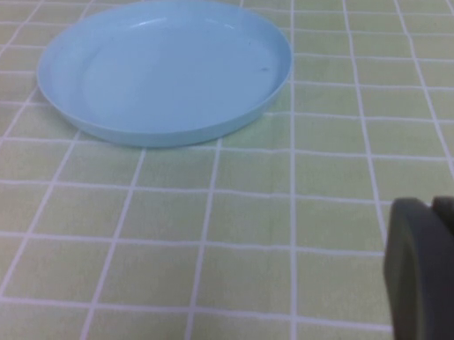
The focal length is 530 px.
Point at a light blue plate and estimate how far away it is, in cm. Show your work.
Pixel: (164, 67)
Edges: (37, 73), (289, 73)
Apparent size = 289 - 37 = 252 px
Physical size ~ 18.9 cm
Distance from the camera = focal length * physical size / apparent size = 530 * 18.9 / 252 = 39.8 cm
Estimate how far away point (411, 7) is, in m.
0.52
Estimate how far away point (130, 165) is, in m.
0.35
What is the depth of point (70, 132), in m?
0.38
